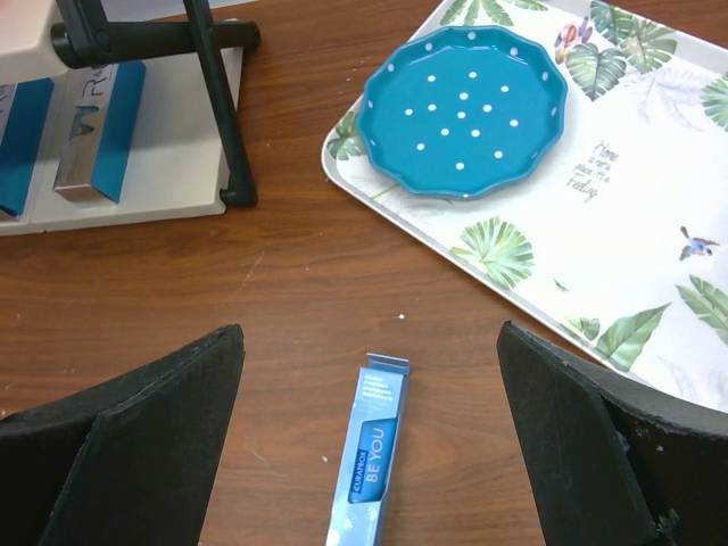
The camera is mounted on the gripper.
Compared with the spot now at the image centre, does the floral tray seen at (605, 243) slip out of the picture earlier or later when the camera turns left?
Earlier
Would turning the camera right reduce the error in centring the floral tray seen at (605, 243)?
Yes
